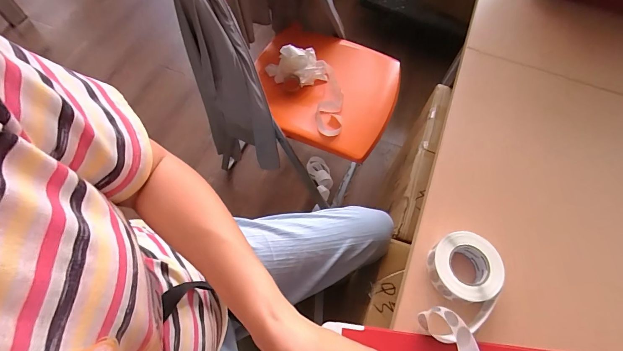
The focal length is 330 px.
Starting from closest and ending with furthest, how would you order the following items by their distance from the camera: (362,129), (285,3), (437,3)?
(362,129) < (285,3) < (437,3)

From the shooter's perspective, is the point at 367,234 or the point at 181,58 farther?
the point at 181,58

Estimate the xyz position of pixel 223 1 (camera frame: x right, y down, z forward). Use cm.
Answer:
(-15.2, -30.0, 56.3)

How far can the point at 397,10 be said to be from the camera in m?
1.44

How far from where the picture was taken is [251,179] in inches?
51.03

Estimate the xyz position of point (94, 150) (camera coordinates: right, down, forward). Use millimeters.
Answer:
(-172, -20, 257)

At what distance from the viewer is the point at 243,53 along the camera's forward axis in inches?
25.21

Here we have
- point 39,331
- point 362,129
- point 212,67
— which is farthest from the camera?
point 362,129

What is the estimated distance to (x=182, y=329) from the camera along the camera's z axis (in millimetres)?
388

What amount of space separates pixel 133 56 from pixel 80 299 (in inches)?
63.70

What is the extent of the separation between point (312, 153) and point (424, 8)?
0.81 metres

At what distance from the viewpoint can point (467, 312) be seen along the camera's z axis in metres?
0.36

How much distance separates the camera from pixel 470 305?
14.21 inches

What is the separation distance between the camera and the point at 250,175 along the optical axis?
1.29 m

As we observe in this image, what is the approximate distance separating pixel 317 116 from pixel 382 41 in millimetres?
928

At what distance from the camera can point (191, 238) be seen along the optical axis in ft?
0.94

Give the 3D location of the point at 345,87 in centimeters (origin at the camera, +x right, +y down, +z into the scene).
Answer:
(9.6, -24.9, 91.8)

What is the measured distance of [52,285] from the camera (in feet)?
0.64

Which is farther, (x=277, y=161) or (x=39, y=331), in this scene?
(x=277, y=161)

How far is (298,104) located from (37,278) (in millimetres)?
734

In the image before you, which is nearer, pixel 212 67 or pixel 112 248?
pixel 112 248

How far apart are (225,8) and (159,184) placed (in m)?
0.40

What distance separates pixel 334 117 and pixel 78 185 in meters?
0.68
